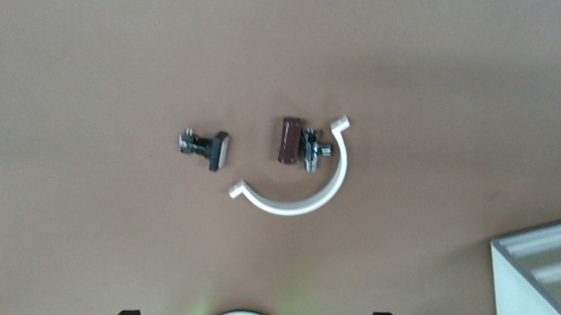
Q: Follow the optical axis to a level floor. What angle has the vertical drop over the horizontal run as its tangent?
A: Approximately 69 deg.
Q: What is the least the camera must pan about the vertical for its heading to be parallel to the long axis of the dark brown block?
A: Approximately 10 deg.
